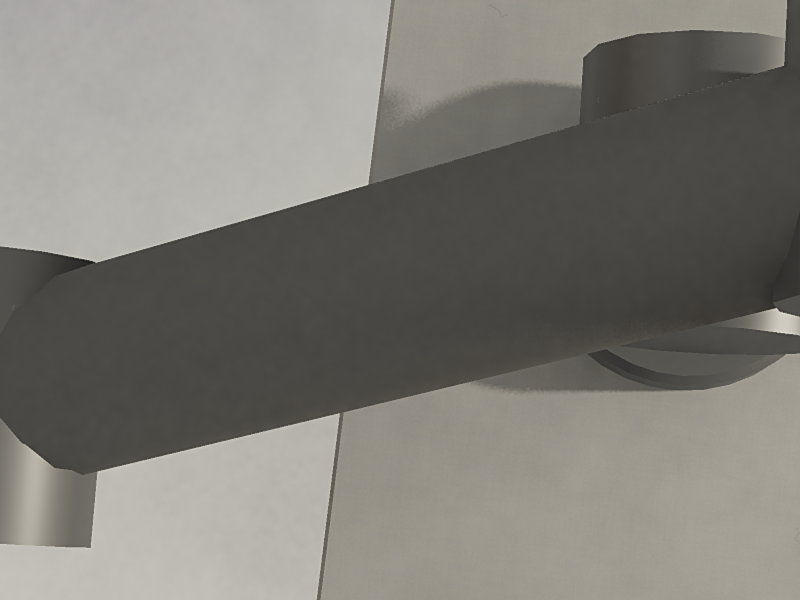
**How far from the camera would you say the surface at 548,147 is? (Unit: inches) Reply in plain English.**
From the viewpoint of this photo, the surface at 548,147 is 25.7 inches away.

**I'm trying to figure out how much farther back the surface at 265,142 is than the surface at 689,155. Any idea? (Unit: inches) Reply in plain English.**
With the surface at 689,155 set to zero depth, the surface at 265,142 sits at 44.2 inches.

**i need the depth for the surface at 700,397
(Unit: inches) Reply in plain English.**
In this image, the depth of the surface at 700,397 is roughly 33.7 inches.

**distance from camera to the surface at 80,495? (Unit: inches) Reply in plain English.**
The camera is separated from the surface at 80,495 by 29.2 inches.

**How far does the surface at 337,184 lie from the point of view of this shot? (Unit: inches) Reply in plain English.**
Measured from the camera, the surface at 337,184 is 68.3 inches away.

